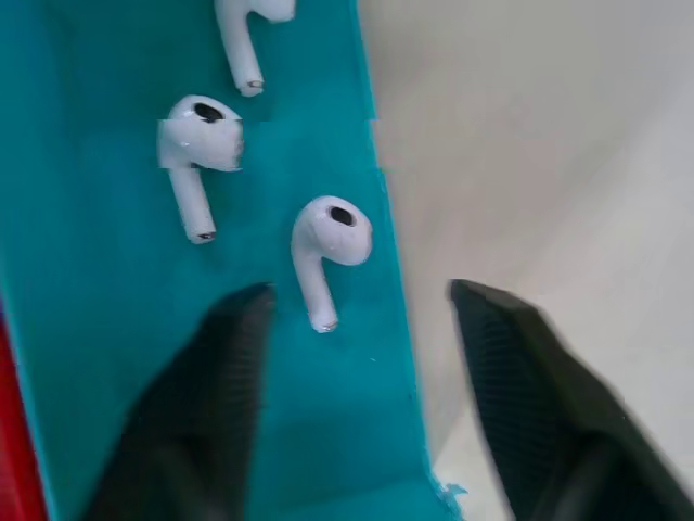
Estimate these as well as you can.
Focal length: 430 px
The spot at pixel 253,257 is at a depth of 132 millimetres.
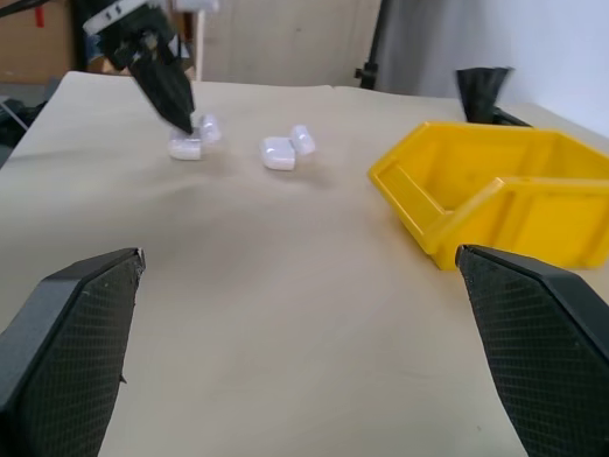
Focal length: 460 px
The spot at pixel 162,65 is at a depth of 382 millimetres.
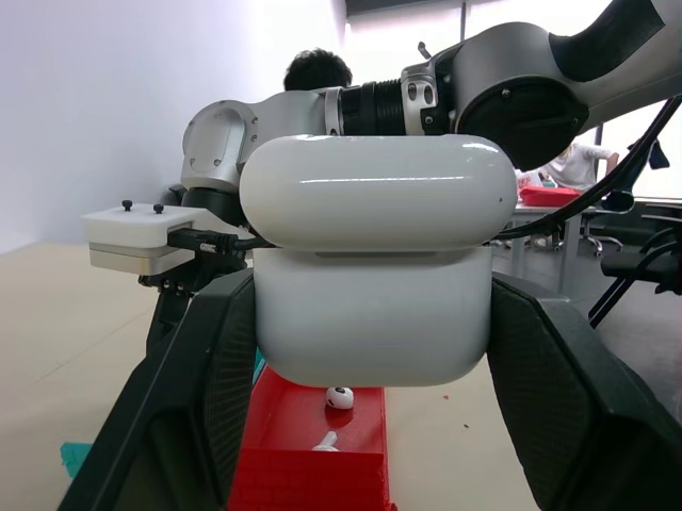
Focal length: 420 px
The spot at pixel 618,91 is at a depth of 229 millimetres.
